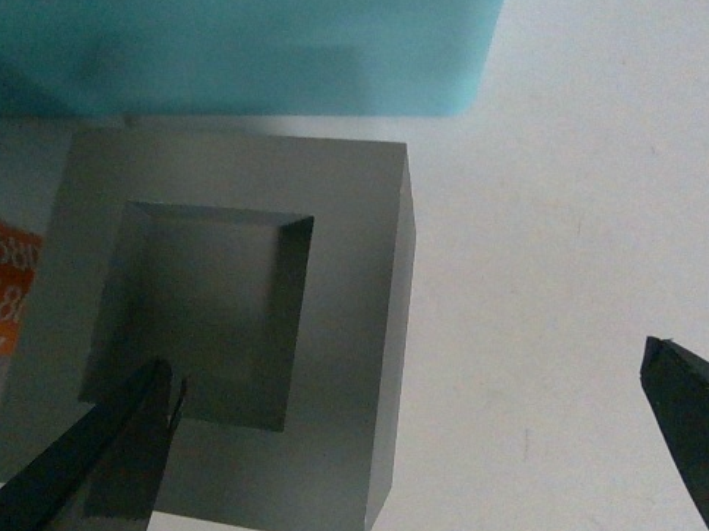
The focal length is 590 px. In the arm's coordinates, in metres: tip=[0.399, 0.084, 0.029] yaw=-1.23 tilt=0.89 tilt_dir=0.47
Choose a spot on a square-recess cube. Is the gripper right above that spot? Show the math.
Square-recess cube: at (336, 315)
Spot straight below the gripper: (391, 380)
Offset right in the picture ≈ -0.012 m
Offset up in the picture ≈ 0.015 m
Picture right, in the arm's axes = (cos(yaw), sin(yaw)) = (cos(-1.23), sin(-1.23)) = (0.334, -0.942)
Picture up, in the arm's axes = (-sin(yaw), cos(yaw)) = (0.942, 0.334)
Move = offset right × picture right + offset up × picture up = -0.012 × (0.334, -0.942) + 0.015 × (0.942, 0.334) = (0.010, 0.016) m
Goal = tip + move = (0.399, 0.084) + (0.010, 0.016) = (0.409, 0.100) m
Distance to move = √(0.010² + 0.016²) = 0.019 m
Lined up (within 0.02 m)? 0.019 < 0.02, so yes
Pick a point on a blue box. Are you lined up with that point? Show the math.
Blue box: at (191, 37)
Spot straight below the gripper: (391, 380)
Offset right in the picture ≈ -0.059 m
Offset up in the picture ≈ 0.104 m
Picture right, in the arm's axes = (cos(yaw), sin(yaw)) = (cos(-1.23), sin(-1.23)) = (0.334, -0.942)
Picture up, in the arm's axes = (-sin(yaw), cos(yaw)) = (0.942, 0.334)
Move = offset right × picture right + offset up × picture up = -0.059 × (0.334, -0.942) + 0.104 × (0.942, 0.334) = (0.078, 0.090) m
Goal = tip + move = (0.399, 0.084) + (0.078, 0.090) = (0.477, 0.174) m
Distance to move = √(0.078² + 0.090²) = 0.119 m
Lined up (within 0.02 m)? 0.119 ≥ 0.02, so no
